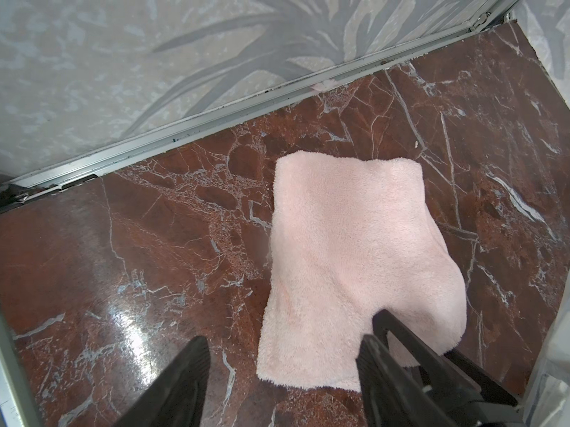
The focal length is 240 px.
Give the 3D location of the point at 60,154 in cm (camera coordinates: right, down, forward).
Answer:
(-22.5, -5.6, 23.8)

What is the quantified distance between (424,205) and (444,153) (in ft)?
0.340

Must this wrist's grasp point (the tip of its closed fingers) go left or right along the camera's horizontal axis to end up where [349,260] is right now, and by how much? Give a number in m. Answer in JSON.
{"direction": "right", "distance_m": 0.056}

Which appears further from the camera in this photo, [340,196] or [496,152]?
[496,152]

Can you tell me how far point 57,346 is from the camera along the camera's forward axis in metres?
0.178

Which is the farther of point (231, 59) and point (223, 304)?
point (231, 59)

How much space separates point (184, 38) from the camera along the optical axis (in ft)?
0.651

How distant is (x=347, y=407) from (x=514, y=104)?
43.0 cm

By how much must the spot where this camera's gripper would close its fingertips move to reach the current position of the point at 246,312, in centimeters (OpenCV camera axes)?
(-3.4, 3.2, 11.6)

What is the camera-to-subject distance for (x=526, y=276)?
0.289 m

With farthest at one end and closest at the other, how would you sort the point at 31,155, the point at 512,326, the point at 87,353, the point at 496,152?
the point at 496,152, the point at 512,326, the point at 31,155, the point at 87,353

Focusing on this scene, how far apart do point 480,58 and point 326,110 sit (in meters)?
0.265

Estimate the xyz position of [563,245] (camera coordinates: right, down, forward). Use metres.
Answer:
(0.361, 0.039, 0.311)

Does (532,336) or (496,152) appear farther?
(496,152)

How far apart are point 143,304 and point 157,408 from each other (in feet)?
0.520

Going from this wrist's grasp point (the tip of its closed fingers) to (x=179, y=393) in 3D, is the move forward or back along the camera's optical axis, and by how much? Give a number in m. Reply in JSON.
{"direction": "back", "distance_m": 0.023}

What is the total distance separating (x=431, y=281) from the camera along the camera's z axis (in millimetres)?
210

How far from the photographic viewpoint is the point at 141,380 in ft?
0.608

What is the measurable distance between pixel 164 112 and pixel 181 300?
0.611 feet

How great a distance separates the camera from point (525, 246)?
0.975 ft

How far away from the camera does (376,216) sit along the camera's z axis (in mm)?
223

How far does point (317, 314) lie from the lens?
0.607ft

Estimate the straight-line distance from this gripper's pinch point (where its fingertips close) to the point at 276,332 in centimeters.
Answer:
9.7

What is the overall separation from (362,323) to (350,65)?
0.325 meters

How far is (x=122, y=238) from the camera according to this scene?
20.1cm

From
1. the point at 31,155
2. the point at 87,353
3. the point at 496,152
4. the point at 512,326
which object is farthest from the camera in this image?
the point at 496,152

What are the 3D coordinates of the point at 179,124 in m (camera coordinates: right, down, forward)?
(-0.123, -0.098, 0.279)
